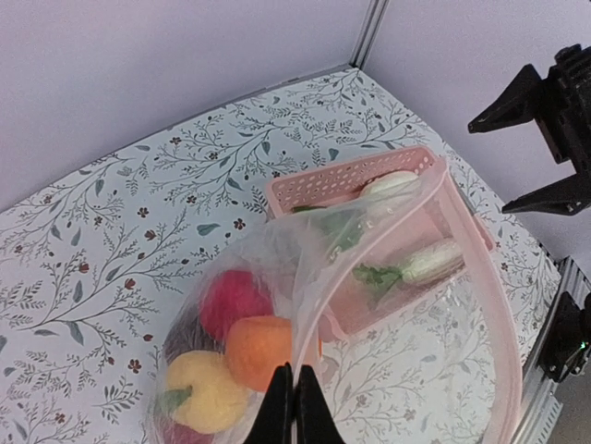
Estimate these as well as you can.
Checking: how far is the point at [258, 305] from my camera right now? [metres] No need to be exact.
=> It's roughly 0.26 metres from the lens.
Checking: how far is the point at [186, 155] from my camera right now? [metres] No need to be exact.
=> It's roughly 0.48 metres from the lens.
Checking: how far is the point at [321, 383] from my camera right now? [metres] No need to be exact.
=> It's roughly 0.35 metres from the lens.
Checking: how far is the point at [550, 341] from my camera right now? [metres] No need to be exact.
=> It's roughly 0.42 metres from the lens.
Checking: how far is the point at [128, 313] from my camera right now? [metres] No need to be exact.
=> It's roughly 0.34 metres from the lens.
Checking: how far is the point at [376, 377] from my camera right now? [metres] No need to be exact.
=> It's roughly 0.36 metres from the lens.
